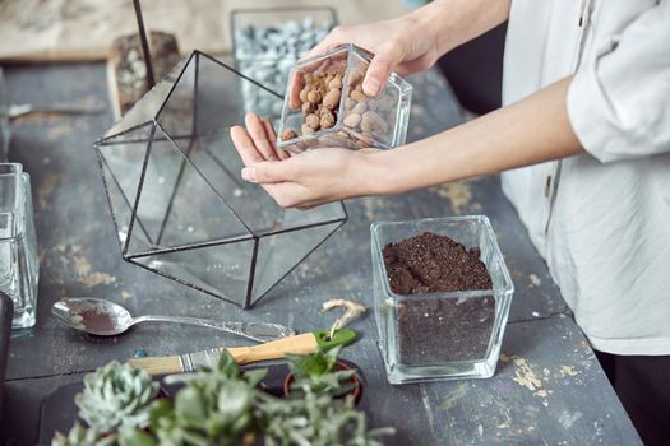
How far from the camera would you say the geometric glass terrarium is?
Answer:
121.6 cm.
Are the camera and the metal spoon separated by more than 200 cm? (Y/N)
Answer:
N.
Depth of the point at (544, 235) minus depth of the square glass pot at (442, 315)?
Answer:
16.3 cm.
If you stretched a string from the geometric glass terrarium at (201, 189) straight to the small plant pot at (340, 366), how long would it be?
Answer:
34.1 cm.
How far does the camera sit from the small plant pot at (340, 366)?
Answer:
93.2 cm.
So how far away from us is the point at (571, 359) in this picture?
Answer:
102.4 cm.
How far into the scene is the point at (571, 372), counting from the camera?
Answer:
101.3 cm.
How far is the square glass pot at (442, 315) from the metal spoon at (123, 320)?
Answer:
26.5 cm.
